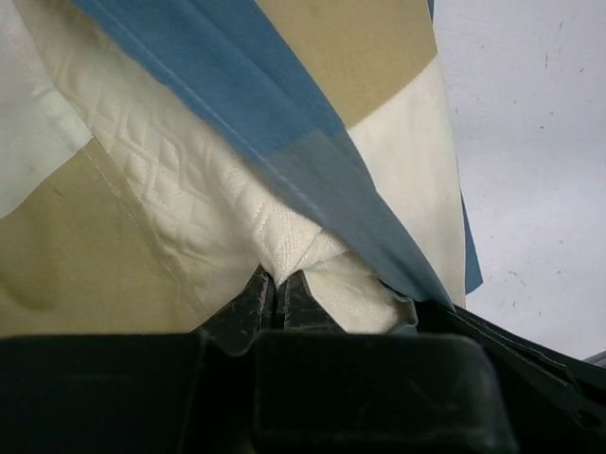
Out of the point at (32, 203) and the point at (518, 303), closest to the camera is the point at (32, 203).
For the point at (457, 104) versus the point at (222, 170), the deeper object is the point at (457, 104).
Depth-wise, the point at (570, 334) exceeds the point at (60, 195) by 28.7 cm.
